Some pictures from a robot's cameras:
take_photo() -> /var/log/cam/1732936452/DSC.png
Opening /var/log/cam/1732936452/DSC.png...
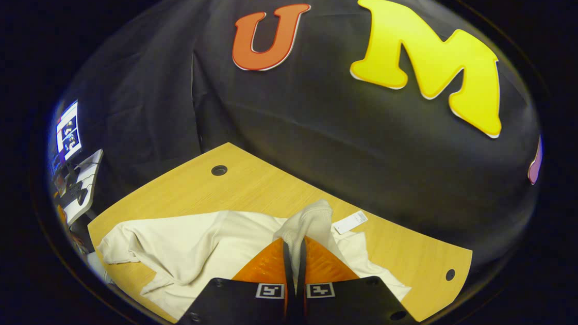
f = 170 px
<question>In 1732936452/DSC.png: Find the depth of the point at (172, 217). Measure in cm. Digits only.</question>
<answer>34.3</answer>
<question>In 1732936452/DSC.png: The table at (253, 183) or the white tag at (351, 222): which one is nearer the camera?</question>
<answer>white tag</answer>
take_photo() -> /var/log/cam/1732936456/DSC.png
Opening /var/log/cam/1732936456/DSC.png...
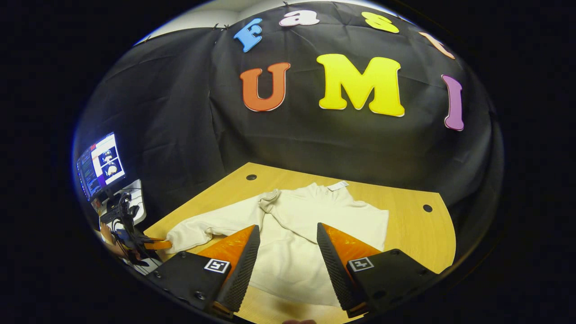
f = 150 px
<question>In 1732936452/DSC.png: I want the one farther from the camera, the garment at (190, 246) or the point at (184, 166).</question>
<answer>point at (184, 166)</answer>
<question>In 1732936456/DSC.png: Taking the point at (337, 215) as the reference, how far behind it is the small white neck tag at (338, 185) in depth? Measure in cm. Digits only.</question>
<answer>18.1</answer>
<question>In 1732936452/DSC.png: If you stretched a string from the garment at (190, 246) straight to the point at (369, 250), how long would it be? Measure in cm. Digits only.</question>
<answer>40.9</answer>
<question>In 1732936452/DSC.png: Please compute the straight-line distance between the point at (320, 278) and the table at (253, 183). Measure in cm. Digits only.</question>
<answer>44.5</answer>
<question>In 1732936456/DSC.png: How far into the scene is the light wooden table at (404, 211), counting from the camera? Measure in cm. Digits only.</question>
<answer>39.5</answer>
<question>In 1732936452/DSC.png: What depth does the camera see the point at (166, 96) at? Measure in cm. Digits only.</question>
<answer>56.9</answer>
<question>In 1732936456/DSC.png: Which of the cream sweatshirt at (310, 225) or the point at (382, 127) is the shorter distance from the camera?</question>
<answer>cream sweatshirt at (310, 225)</answer>
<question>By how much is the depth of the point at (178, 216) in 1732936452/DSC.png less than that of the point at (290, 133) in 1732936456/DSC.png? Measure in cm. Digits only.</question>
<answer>34.9</answer>
